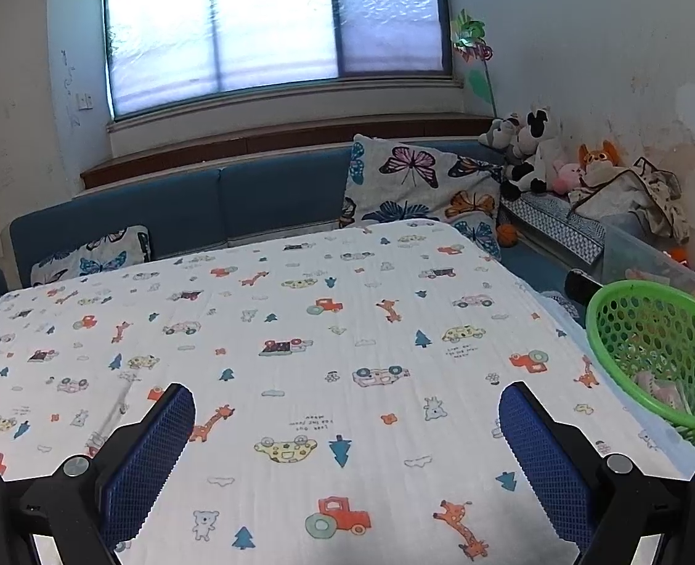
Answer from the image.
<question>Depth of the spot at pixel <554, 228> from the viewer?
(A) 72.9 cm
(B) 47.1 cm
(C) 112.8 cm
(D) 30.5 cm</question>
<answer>(C)</answer>
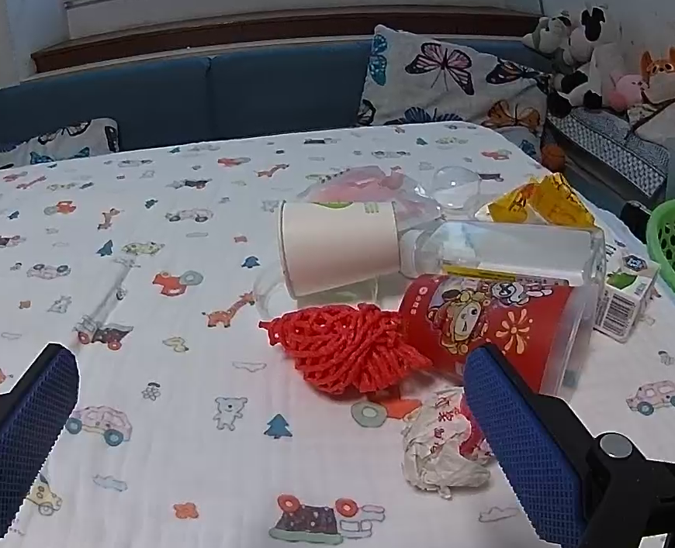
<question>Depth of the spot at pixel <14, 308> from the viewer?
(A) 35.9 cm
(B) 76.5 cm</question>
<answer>(A)</answer>
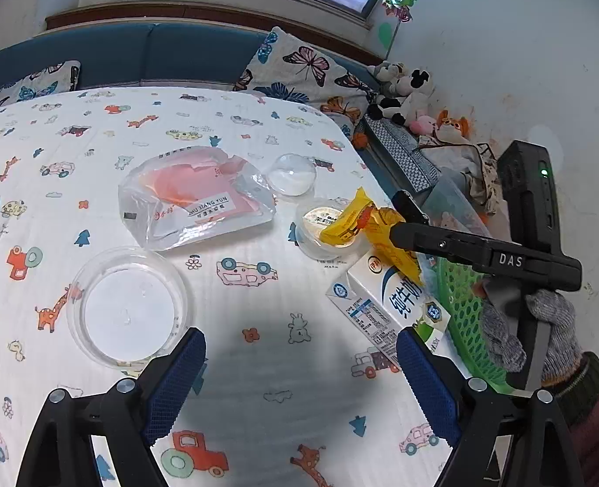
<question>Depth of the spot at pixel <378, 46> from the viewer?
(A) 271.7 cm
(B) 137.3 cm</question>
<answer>(B)</answer>
